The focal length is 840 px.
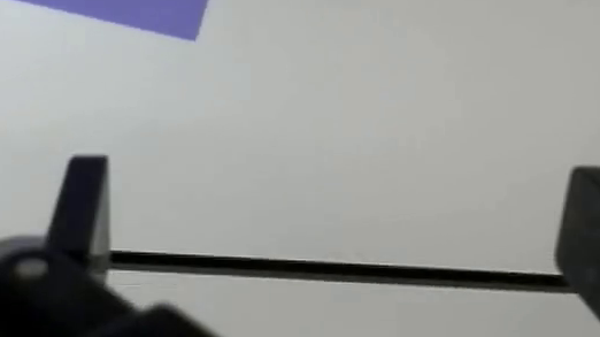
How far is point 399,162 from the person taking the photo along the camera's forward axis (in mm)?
625

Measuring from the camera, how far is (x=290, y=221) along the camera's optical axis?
642mm

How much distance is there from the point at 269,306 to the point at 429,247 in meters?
0.133

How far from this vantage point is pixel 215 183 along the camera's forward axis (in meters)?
0.613

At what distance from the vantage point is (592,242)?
0.161 meters

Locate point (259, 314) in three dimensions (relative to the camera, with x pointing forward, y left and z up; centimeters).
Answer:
(69.3, 3.5, -11.7)

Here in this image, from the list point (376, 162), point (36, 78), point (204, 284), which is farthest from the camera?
point (204, 284)

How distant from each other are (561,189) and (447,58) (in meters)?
0.149

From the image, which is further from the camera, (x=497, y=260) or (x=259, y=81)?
(x=497, y=260)

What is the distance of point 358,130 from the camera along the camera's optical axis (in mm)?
604

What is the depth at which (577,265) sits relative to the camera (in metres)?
0.166

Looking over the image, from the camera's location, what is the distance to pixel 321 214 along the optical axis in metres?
0.643

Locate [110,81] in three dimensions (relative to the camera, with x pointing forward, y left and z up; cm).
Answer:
(55.3, 12.7, 5.8)

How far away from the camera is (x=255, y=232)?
64.5cm

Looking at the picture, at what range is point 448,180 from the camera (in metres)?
0.640

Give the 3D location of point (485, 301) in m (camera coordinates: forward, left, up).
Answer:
(0.716, -0.145, -0.105)

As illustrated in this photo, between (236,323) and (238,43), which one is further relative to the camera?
(236,323)

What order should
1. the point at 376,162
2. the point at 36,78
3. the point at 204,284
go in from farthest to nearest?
the point at 204,284, the point at 376,162, the point at 36,78

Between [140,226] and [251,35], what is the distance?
17.5 cm

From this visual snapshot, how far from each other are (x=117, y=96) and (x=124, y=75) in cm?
1.7

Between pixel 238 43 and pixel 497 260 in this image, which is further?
pixel 497 260

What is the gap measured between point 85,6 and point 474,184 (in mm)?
311

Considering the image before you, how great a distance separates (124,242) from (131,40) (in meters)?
0.170
